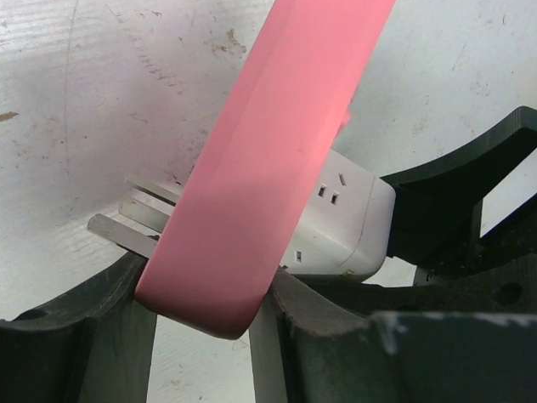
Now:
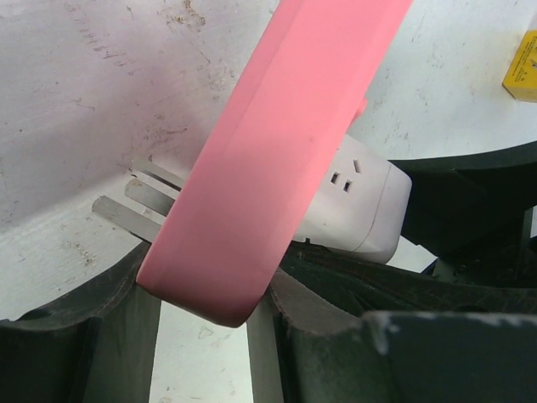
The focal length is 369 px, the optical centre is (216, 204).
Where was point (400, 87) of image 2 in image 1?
[442, 114]
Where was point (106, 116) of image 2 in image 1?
[157, 128]
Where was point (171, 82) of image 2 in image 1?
[214, 101]
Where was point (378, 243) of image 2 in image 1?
moved
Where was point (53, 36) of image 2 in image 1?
[117, 61]
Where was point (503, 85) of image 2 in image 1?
out of view
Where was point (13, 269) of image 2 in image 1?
[69, 257]
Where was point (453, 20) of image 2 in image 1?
[497, 50]
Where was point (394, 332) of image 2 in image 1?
on the gripper
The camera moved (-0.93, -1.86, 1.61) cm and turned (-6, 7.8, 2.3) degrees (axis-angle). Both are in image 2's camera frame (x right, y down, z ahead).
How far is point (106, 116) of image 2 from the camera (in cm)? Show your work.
Match in image 1: (157, 128)
Lens distortion: small
With the camera's turn undone = (157, 128) rotated by (6, -7.8, -2.3) degrees = (97, 87)
Disparity in y = 87 - 116 = -29 px
Pixels from centre = 87 - 204 = -117 px
Depth = (focal length * move down - pixels from centre * move ahead) / disparity = (369 * (-1.86) - (-117) * 1.61) / (-29) = (-686.34 - (-188.37)) / (-29) = -497.97 / (-29) = 17.2 cm
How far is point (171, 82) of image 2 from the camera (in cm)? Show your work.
Match in image 1: (214, 101)
Lens distortion: small
With the camera's turn undone = (214, 101) rotated by (6, -7.8, -2.3) degrees = (157, 58)
Disparity in y = 58 - 82 = -24 px
Pixels from centre = 58 - 204 = -146 px
Depth = (focal length * move down - pixels from centre * move ahead) / disparity = (369 * (-1.86) - (-146) * 1.61) / (-24) = (-686.34 - (-235.06)) / (-24) = -451.28 / (-24) = 18.8 cm
